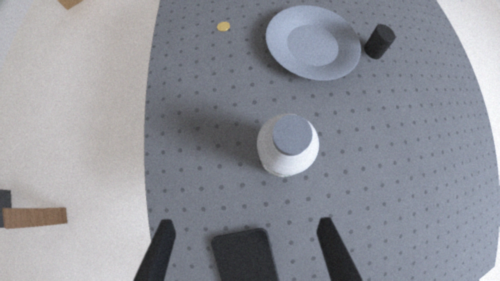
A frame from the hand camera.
- the plate at column 313, row 42 lateral offset from the gripper axis: Right 11 centimetres
- the cylinder at column 379, row 41 lateral displacement from the gripper axis: Right 20 centimetres
- lateral gap from the jaws to the bottle at column 289, row 142: Right 3 centimetres
- end effector approach offset of the point at column 389, row 251: 7 centimetres
- the plate at column 313, row 42 offset from fingertips along pointing direction: 27 centimetres
- Own-frame vertical fingertip shift toward the coin at column 223, row 26: Up
